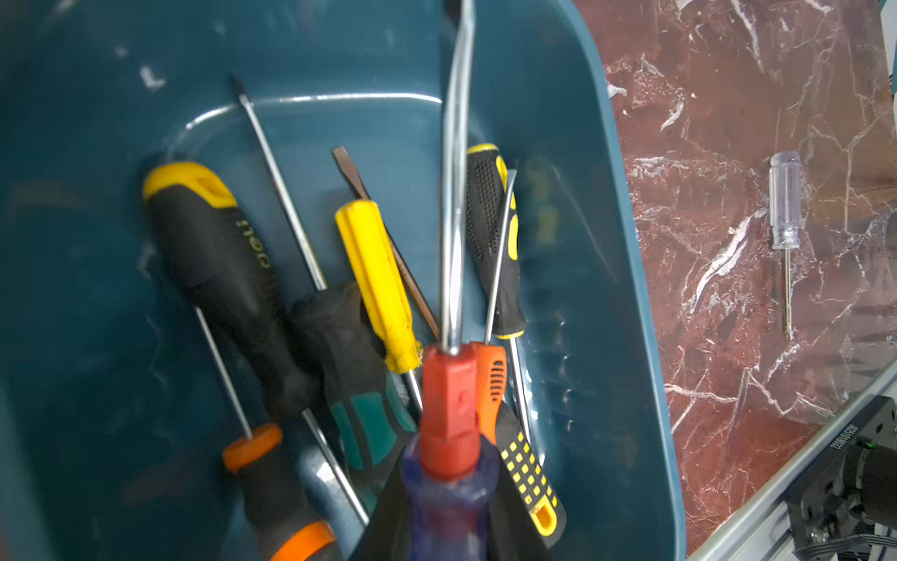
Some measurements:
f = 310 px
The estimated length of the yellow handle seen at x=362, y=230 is 7cm.
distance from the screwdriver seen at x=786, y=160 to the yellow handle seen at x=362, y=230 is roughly 35cm
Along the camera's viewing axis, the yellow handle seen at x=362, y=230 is 12cm out.
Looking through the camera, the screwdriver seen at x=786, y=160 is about 26cm away.
